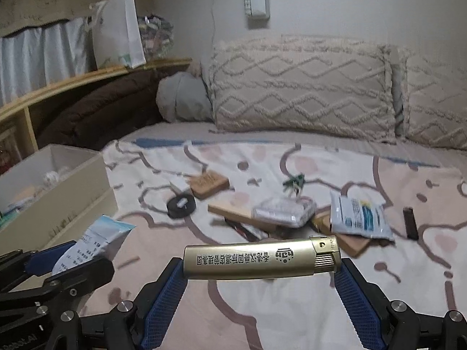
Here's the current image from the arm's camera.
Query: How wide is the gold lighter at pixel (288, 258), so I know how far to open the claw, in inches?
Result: 0.7 inches
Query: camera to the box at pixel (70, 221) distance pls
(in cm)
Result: 25.4 centimetres
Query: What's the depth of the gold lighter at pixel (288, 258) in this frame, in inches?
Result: 4.1 inches
